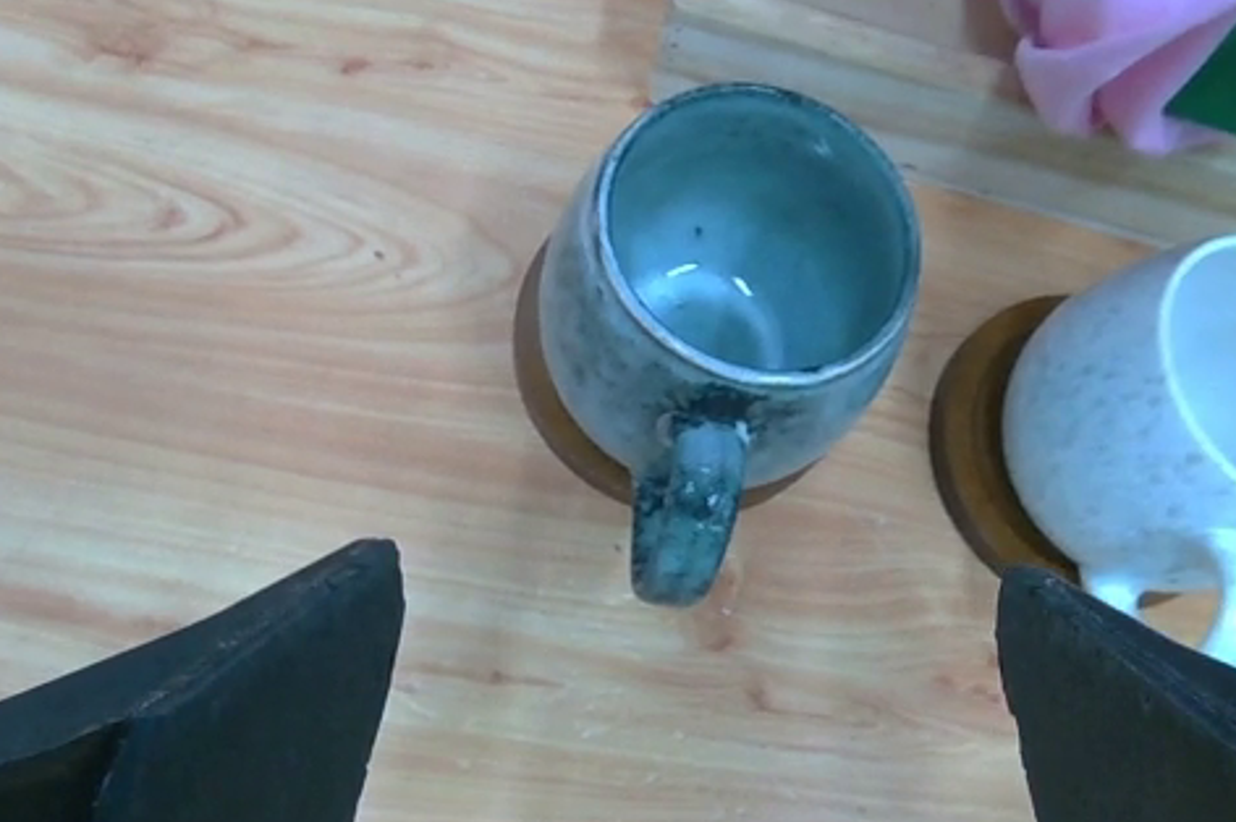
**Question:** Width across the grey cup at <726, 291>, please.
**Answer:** ~86mm

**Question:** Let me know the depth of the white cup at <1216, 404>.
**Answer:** ~323mm

